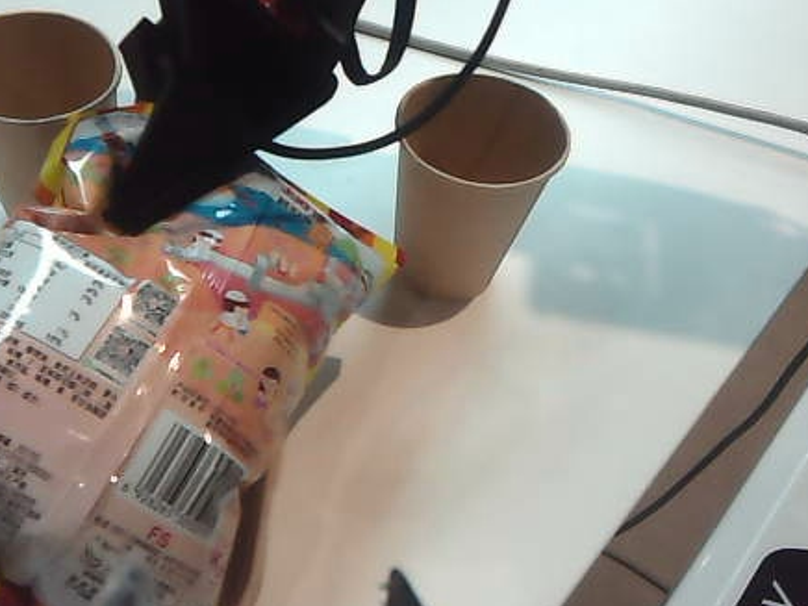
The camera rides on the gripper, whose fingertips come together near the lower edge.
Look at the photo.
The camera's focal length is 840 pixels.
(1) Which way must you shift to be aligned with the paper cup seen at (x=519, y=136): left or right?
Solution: right
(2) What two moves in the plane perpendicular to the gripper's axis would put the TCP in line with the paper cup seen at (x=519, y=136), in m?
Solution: right: 0.087; down: 0.059
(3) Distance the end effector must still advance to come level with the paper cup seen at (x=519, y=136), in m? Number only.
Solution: 0.309
